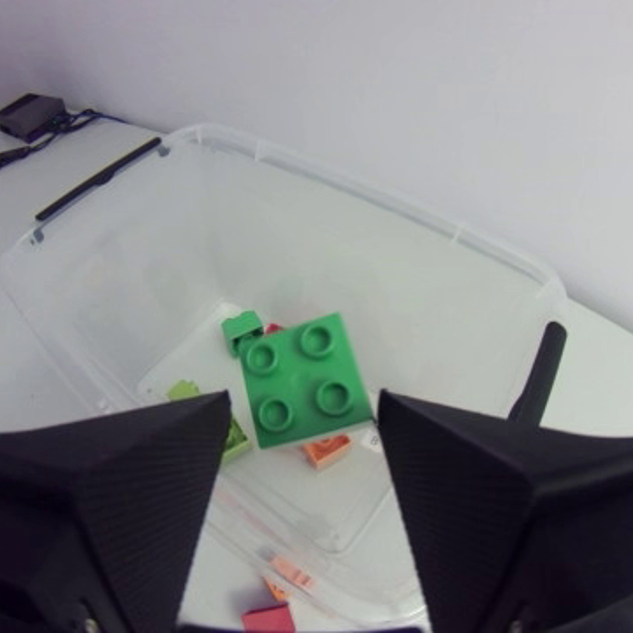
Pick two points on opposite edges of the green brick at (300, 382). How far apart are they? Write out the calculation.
Physical size ≈ 3.1 cm
Opposite edges: (251, 399), (356, 365)
Size in pixels = √((356 - 251)² + (399 - 365)²) = 110 px
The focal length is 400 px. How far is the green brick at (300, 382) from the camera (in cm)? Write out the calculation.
Distance = focal length × physical size / size in pixels = 400 × 3.1 / 110 = 11.3 cm
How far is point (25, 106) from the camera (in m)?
0.702
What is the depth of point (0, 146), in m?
0.687
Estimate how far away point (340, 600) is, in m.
0.096
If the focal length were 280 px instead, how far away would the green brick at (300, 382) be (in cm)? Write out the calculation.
Distance = focal length × physical size / size in pixels = 280 × 3.1 / 110 = 7.9 cm
